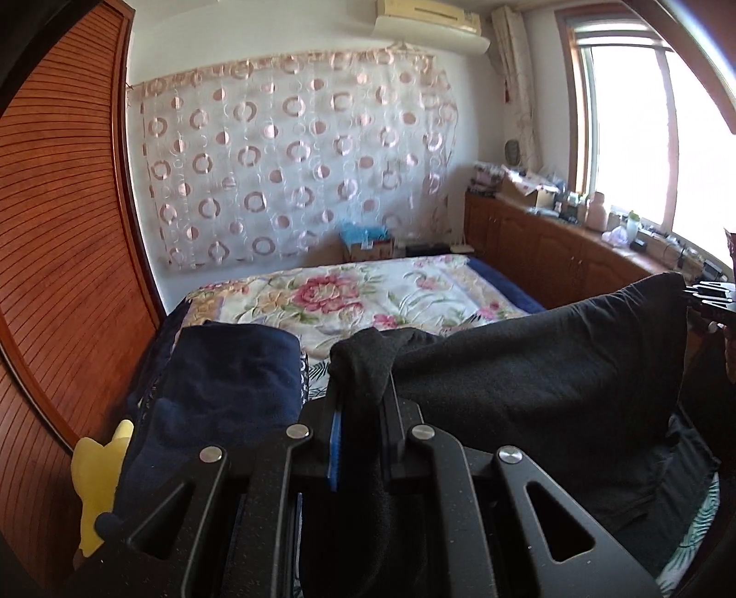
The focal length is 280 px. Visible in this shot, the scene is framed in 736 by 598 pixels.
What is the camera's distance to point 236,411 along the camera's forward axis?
20.2 centimetres

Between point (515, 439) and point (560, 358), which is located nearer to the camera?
point (515, 439)

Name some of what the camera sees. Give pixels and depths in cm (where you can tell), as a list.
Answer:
- window (644, 129)
- yellow toy (99, 479)
- black garment (543, 368): 15.8 cm
- floral quilt (350, 295): 110.1 cm
- navy cloth (221, 382): 22.3 cm
- wooden wardrobe (60, 230)

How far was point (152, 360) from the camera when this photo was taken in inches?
27.72

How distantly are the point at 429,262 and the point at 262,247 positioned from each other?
3.799ft

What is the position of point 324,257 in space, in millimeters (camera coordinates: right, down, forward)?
(-258, -376, 2023)

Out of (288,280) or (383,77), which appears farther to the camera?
(383,77)

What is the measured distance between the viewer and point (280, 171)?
1.667 m

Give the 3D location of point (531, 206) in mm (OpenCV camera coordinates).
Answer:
(1068, -647, 1470)

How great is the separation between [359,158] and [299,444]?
1.991m

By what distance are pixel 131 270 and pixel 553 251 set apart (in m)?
2.062

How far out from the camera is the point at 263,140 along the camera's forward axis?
5.036 ft

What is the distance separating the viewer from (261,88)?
135.3 cm

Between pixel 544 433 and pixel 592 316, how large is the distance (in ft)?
0.457

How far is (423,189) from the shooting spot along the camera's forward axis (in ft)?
6.404

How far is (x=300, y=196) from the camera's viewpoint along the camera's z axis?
1787 mm

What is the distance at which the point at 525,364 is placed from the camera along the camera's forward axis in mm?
160
